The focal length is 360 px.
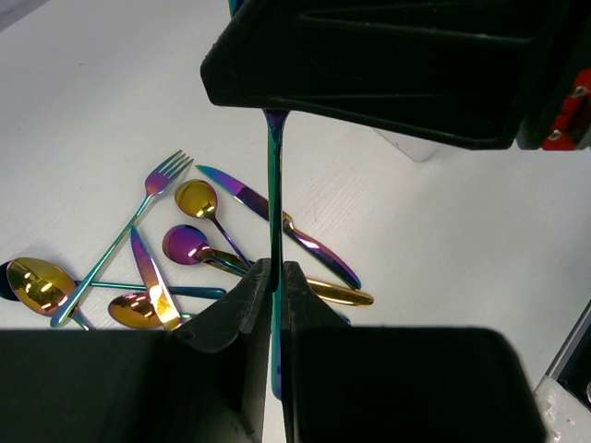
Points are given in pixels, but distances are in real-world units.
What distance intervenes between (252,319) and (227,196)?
0.30 meters

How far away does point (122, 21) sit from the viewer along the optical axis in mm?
422

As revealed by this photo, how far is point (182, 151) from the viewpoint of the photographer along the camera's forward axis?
0.39m

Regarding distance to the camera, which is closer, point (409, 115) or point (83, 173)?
point (409, 115)

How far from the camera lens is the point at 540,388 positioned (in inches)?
1.20

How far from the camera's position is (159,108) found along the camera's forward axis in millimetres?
401

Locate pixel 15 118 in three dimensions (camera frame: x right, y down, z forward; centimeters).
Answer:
(-29.4, -11.6, 37.9)

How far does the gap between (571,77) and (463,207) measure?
378mm

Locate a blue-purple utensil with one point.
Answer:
(274, 189)

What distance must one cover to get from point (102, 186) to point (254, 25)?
0.35 m

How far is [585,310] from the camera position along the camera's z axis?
1.311ft

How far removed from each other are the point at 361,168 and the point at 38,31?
39.9cm

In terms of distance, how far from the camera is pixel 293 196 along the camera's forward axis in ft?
1.29

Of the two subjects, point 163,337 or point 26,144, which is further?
point 26,144

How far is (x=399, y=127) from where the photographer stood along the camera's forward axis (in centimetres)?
8.6

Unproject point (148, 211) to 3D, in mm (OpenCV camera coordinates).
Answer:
(-148, -16, 371)

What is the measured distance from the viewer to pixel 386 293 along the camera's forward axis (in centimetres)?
37.8

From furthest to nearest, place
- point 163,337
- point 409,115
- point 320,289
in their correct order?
point 320,289 > point 409,115 > point 163,337
